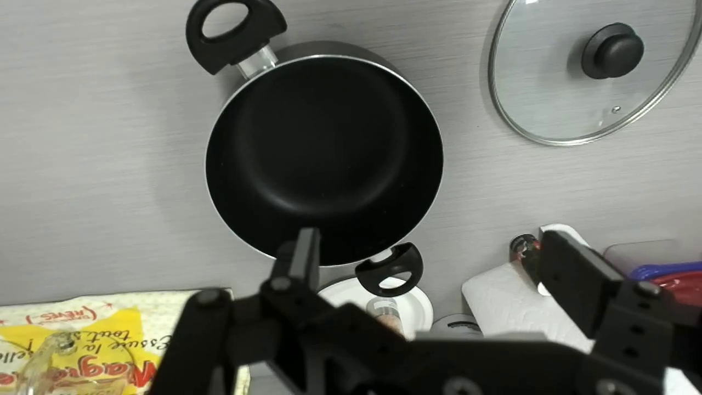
The pot at (x=323, y=137) is how far from the lid at (x=554, y=88)?
=> Approx. 28.9 centimeters
Give me the depth of the spot at (x=129, y=122).
=> Approx. 47.0 centimeters
Do you think the spot at (x=647, y=331) or the spot at (x=454, y=36) is closer to the camera?
=> The spot at (x=647, y=331)
Estimate how far from the lens the spot at (x=599, y=238) is.
=> Approx. 63.3 centimeters
In this picture, how far from the camera is the lid at (x=554, y=88)?
=> Approx. 49.5 centimeters
What's the depth to the spot at (x=481, y=29)?
=> Approx. 45.0 centimeters
Please report the distance between the lens and the pot at (x=323, y=137).
=> Approx. 49.3 centimeters
Of the two, the spot at (x=377, y=338) and the spot at (x=136, y=133), which one is farther back?
=> The spot at (x=136, y=133)
